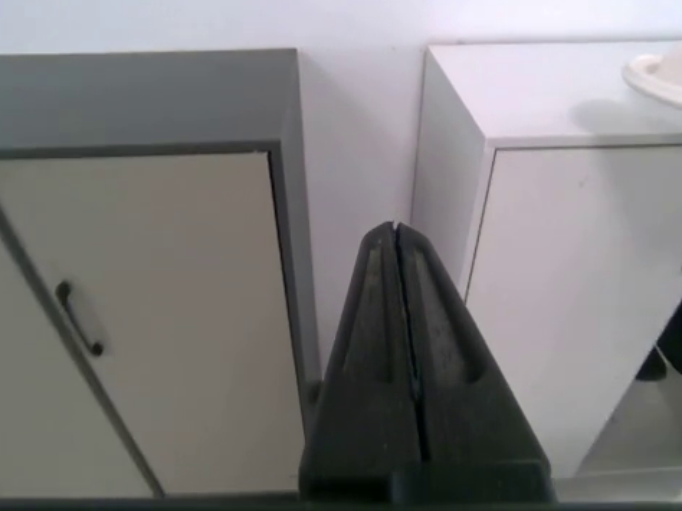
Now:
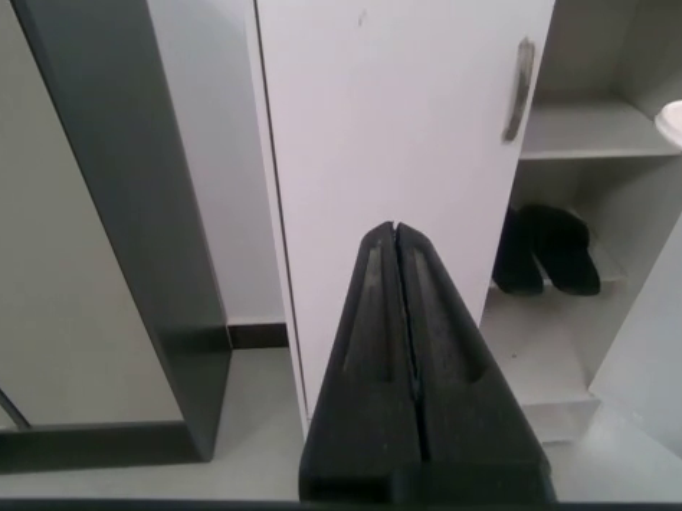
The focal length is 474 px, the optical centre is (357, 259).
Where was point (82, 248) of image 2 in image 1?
[266, 354]
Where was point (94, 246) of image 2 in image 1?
[277, 353]
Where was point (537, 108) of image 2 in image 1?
hidden
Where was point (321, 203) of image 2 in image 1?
[500, 319]
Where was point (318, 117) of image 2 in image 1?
[520, 253]
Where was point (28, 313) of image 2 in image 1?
[197, 405]
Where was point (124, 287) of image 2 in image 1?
[294, 384]
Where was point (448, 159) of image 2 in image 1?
[627, 284]
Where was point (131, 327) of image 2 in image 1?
[289, 416]
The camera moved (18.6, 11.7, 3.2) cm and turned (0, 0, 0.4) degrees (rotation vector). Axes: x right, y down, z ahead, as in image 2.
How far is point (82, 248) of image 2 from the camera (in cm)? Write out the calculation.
In image 1: (266, 354)
Lens distortion: small
Corrected for the turn = (266, 354) rotated by (0, 0, -0.4) degrees = (267, 355)
Shift in x = 267 - 82 = 185 px
Pixels from centre = 267 - 357 = -90 px
Depth = (focal length * move right - pixels from centre * move ahead) / shift = (474 * 18.6 - (-90) * 3.2) / 185 = (8816.4 - (-288)) / 185 = 9104.4 / 185 = 49.2 cm
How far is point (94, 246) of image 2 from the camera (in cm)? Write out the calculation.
In image 1: (277, 353)
Lens distortion: small
Corrected for the turn = (277, 353) rotated by (0, 0, -0.4) degrees = (278, 354)
Shift in x = 278 - 94 = 184 px
Pixels from centre = 278 - 357 = -79 px
Depth = (focal length * move right - pixels from centre * move ahead) / shift = (474 * 18.6 - (-79) * 3.2) / 184 = (8816.4 - (-252.8)) / 184 = 9069.2 / 184 = 49.3 cm
